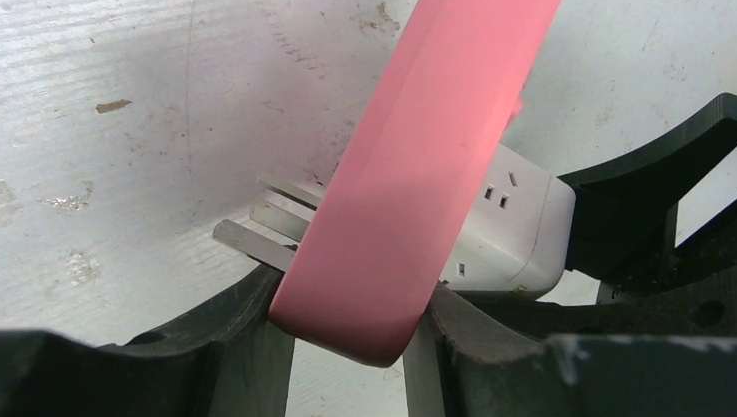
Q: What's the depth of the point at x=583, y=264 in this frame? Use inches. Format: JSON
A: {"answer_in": 8.4}
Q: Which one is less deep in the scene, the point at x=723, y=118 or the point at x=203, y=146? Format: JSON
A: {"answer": "point at x=723, y=118"}
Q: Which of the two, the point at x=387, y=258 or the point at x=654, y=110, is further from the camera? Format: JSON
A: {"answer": "point at x=654, y=110"}
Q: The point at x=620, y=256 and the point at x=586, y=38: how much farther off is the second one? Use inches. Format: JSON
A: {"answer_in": 2.7}
